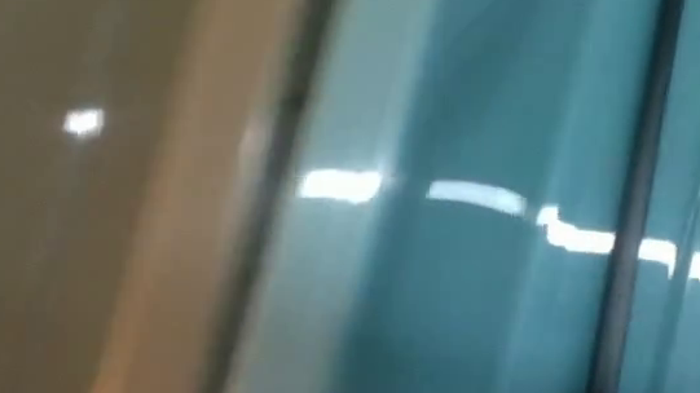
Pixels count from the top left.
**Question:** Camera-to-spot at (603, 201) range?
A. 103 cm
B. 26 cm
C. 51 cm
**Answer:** B. 26 cm

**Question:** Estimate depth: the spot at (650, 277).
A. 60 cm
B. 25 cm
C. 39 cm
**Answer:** B. 25 cm

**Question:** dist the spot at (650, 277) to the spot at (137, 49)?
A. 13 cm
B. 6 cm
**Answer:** A. 13 cm

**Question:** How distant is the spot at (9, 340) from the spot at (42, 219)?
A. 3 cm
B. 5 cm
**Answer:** A. 3 cm

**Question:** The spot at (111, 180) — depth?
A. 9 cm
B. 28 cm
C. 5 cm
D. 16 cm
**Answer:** B. 28 cm

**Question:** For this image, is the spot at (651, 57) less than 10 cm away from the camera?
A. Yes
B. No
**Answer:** B. No

